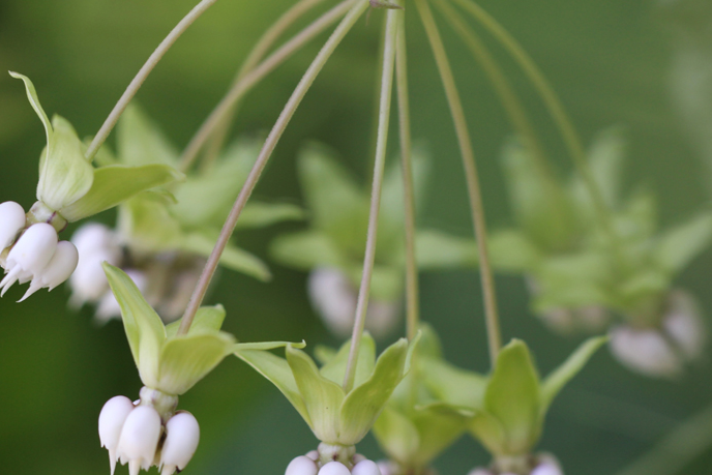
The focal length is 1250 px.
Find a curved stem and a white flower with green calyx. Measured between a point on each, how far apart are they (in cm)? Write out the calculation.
Curved stem: pixel (406, 188), depth ≈ 10.1 cm
White flower with green calyx: pixel (162, 382), depth ≈ 9.6 cm
Gap in the image plane ≈ 2.4 cm
Depth gap = 10.1 - 9.6 = 0.5 cm
Total distance = √(gap in the image plane² + depth gap²) = √(2.4² + 0.5²) = 2.5 cm
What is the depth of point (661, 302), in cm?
13.1
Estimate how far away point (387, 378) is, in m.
0.094
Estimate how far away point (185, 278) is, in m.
0.122
